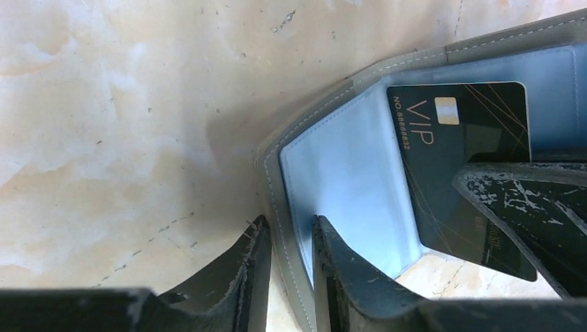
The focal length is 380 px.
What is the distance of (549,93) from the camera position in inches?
5.17

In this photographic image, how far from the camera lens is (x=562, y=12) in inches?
8.10

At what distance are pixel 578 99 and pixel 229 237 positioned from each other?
13.3 cm

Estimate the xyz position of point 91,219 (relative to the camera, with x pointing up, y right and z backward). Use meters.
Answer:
(-0.017, -0.066, -0.123)

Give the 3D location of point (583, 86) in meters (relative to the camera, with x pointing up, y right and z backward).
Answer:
(0.027, 0.098, -0.129)

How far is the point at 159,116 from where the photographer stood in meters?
0.125

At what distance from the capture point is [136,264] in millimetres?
133

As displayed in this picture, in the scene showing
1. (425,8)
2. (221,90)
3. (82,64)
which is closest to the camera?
(82,64)

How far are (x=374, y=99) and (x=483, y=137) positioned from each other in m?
0.044

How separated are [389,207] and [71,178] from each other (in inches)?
5.03

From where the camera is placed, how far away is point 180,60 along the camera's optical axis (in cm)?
12.4

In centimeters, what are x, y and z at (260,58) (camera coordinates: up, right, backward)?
(3.8, -1.2, -13.6)

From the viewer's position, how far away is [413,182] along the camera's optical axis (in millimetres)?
173

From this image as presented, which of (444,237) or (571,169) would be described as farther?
(444,237)

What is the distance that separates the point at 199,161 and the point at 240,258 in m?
0.049

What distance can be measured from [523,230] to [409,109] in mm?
62

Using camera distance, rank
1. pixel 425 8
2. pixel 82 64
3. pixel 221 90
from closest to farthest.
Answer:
1. pixel 82 64
2. pixel 221 90
3. pixel 425 8

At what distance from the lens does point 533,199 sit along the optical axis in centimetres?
12.8

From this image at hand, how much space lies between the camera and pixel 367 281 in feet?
0.278

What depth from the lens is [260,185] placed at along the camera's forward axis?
5.74 inches

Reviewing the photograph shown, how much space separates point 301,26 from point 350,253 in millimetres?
85

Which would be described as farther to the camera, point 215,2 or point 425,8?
point 425,8

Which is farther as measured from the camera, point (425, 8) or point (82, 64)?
point (425, 8)
